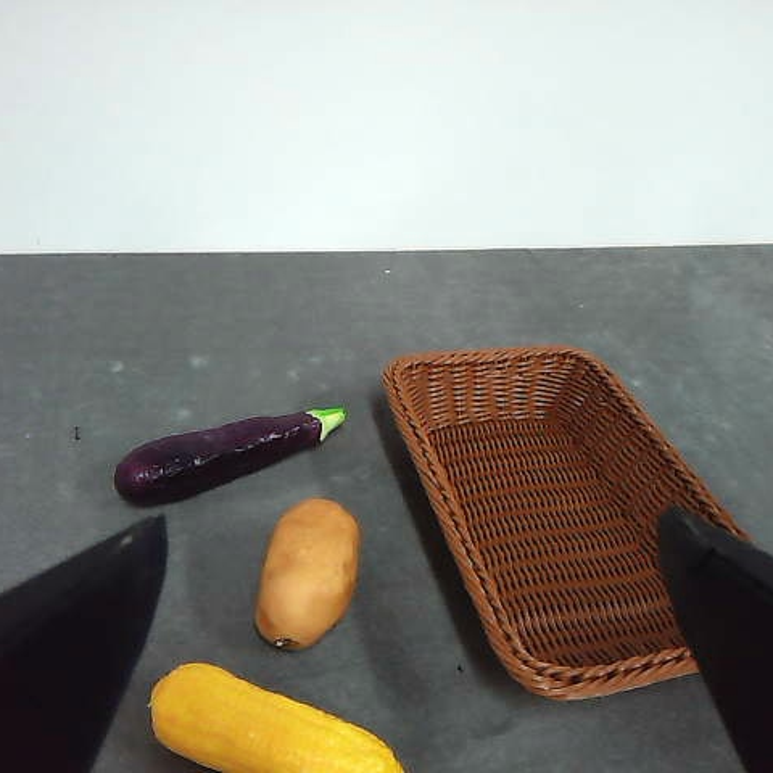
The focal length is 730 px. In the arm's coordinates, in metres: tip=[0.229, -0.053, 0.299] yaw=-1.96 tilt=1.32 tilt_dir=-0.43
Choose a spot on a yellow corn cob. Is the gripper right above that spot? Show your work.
Yellow corn cob: at (266, 730)
Where the gripper would land: below the image
Error right in the image ≈ -0.037 m
Error up in the image ≈ 0.103 m
Image right, in the arm's axes = (cos(yaw), sin(yaw)) = (cos(-1.96), sin(-1.96)) = (-0.379, -0.925)
Image up, in the arm's axes = (-sin(yaw), cos(yaw)) = (0.925, -0.379)
Move = error right * image right + error up * image up = -0.037 * (-0.379, -0.925) + 0.103 * (0.925, -0.379) = (0.109, -0.005) m
New position = tip + move = (0.229, -0.053) + (0.109, -0.005) = (0.338, -0.058) m
Distance to move = sqrt(0.109^2 + (-0.005)^2) = 0.109 m
Lined up (within 0.02 m)? 0.109 >= 0.02, so no
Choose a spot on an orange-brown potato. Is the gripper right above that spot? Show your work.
Orange-brown potato: at (311, 572)
Where the gripper would land: below the image
Error right in the image ≈ -0.026 m
Error up in the image ≈ 0.187 m
Image right, in the arm's axes = (cos(yaw), sin(yaw)) = (cos(-1.96), sin(-1.96)) = (-0.379, -0.925)
Image up, in the arm's axes = (-sin(yaw), cos(yaw)) = (0.925, -0.379)
Move = error right * image right + error up * image up = -0.026 * (-0.379, -0.925) + 0.187 * (0.925, -0.379) = (0.183, -0.047) m
New position = tip + move = (0.229, -0.053) + (0.183, -0.047) = (0.412, -0.100) m
Distance to move = sqrt(0.183^2 + (-0.047)^2) = 0.189 m
Lined up (within 0.02 m)? 0.189 >= 0.02, so no
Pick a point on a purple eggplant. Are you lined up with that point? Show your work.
Purple eggplant: at (218, 451)
Where the gripper would land: below the image
Error right in the image ≈ -0.103 m
Error up in the image ≈ 0.301 m
Image right, in the arm's axes = (cos(yaw), sin(yaw)) = (cos(-1.96), sin(-1.96)) = (-0.379, -0.925)
Image up, in the arm's axes = (-sin(yaw), cos(yaw)) = (0.925, -0.379)
Move = error right * image right + error up * image up = -0.103 * (-0.379, -0.925) + 0.301 * (0.925, -0.379) = (0.317, -0.019) m
New position = tip + move = (0.229, -0.053) + (0.317, -0.019) = (0.546, -0.072) m
Distance to move = sqrt(0.317^2 + (-0.019)^2) = 0.318 m
Lined up (within 0.02 m)? 0.318 >= 0.02, so no
